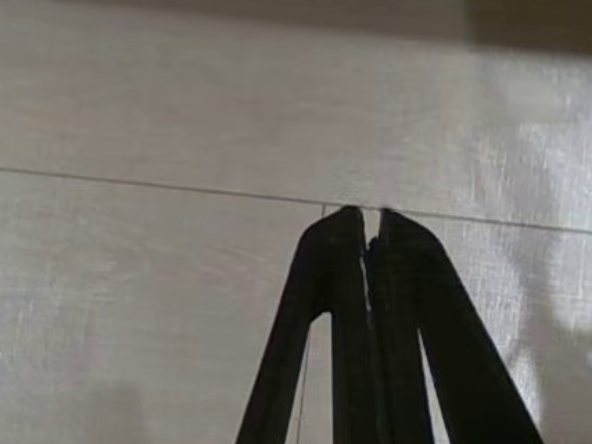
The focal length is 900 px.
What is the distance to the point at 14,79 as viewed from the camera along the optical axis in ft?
2.098

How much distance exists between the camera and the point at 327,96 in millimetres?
634

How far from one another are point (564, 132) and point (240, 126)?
0.224 m

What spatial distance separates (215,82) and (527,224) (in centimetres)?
23.6

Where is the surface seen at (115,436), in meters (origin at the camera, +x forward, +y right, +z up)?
(0.597, -0.120, -0.144)

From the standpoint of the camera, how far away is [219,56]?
0.640 m

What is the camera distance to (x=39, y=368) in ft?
1.988

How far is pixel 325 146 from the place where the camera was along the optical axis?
62.8 centimetres

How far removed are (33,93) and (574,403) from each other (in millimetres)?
428

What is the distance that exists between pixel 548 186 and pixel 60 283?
0.340m

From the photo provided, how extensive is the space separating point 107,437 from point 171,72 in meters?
0.255

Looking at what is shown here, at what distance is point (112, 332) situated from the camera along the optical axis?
1.998ft

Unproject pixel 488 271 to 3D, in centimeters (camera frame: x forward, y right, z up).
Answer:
(61.2, 13.1, -3.4)

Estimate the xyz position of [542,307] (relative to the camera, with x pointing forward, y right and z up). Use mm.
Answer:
(608, 167, -58)

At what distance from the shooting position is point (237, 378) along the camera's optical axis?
59.9cm

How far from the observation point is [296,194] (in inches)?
24.53

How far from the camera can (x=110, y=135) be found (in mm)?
632

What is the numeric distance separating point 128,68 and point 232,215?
0.128 metres
